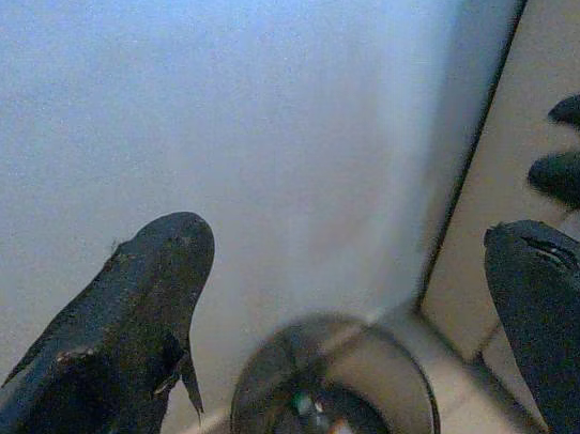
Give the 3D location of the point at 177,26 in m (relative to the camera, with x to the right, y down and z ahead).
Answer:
(-0.063, -0.106, 0.243)

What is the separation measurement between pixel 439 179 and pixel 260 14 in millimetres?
376

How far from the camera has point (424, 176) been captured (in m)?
0.544

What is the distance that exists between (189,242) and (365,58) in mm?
301

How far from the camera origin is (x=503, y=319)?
9.1 cm

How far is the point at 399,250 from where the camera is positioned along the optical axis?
26.09 inches

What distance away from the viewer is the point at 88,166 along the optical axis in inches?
10.85

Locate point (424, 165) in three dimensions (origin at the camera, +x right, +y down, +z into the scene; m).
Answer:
(0.163, -0.062, 0.523)

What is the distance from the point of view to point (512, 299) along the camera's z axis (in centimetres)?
8.7

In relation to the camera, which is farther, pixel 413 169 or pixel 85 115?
pixel 413 169

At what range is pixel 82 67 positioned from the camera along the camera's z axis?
0.230 meters

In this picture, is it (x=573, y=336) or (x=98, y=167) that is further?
(x=98, y=167)

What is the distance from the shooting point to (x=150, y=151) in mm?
293

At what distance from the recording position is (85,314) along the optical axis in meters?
0.066

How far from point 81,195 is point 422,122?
334mm

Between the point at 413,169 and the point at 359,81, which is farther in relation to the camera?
the point at 413,169

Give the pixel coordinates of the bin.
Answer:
(256, 406)

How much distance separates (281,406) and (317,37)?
57.3 centimetres
